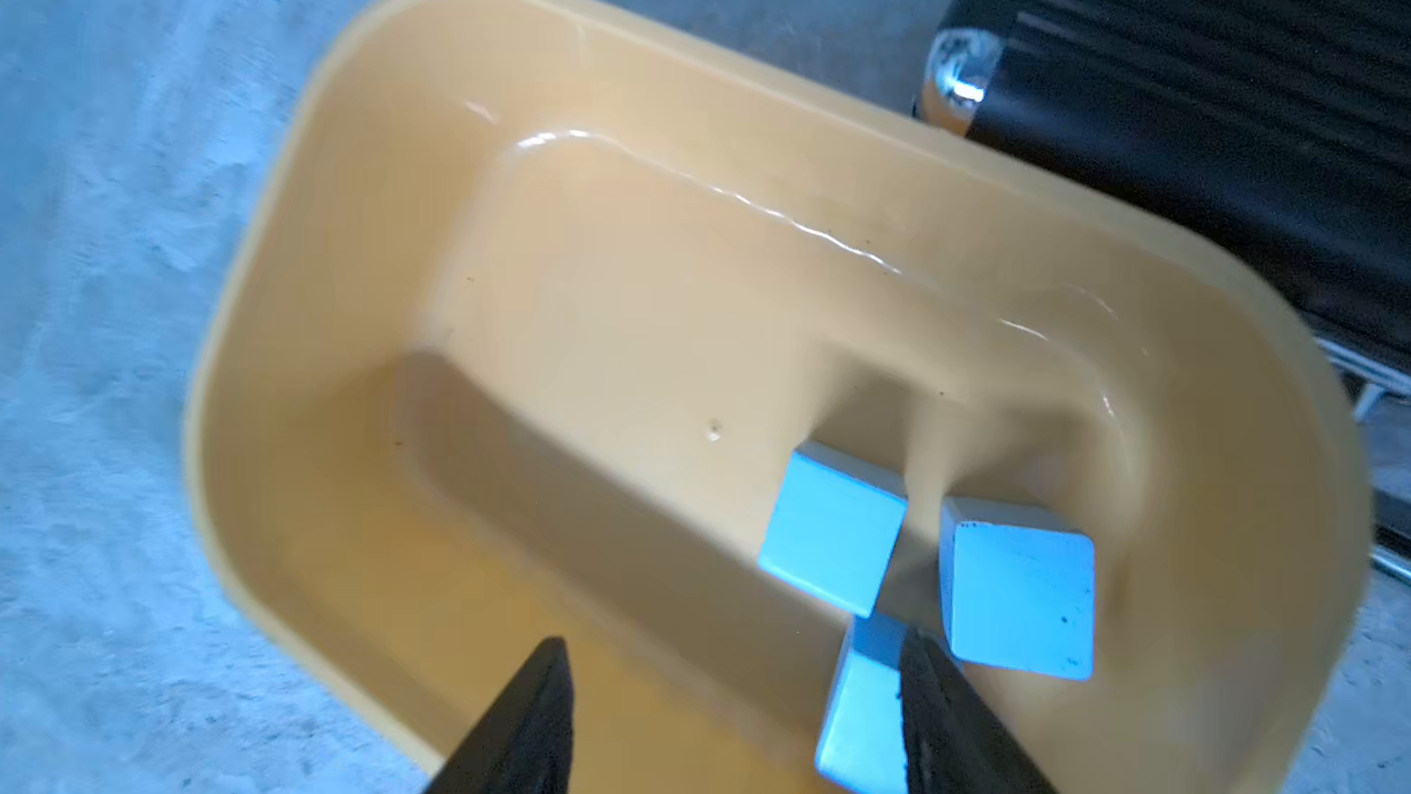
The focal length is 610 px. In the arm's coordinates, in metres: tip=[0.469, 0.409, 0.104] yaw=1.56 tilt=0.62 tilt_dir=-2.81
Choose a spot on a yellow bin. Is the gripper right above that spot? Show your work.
Yellow bin: pixel (266, 262)
Going straight down, the gripper lands at: (780, 571)
Offset right in the picture ~ -0.136 m
Offset up in the picture ~ 0.073 m
Picture right, in the arm's axes = (cos(yaw), sin(yaw)) = (cos(1.56), sin(1.56)) = (0.011, 1.000)
Picture up, in the arm's axes = (-sin(yaw), cos(yaw)) = (-1.000, 0.011)
Move = offset right * picture right + offset up * picture up = -0.136 * (0.011, 1.000) + 0.073 * (-1.000, 0.011) = (-0.074, -0.135) m
New position = tip + move = (0.469, 0.409) + (-0.074, -0.135) = (0.395, 0.274) m
Distance to move = sqrt((-0.074)**2 + (-0.135)**2) = 0.154 m
Lined up (within 0.02 m)? 0.154 >= 0.02, so no
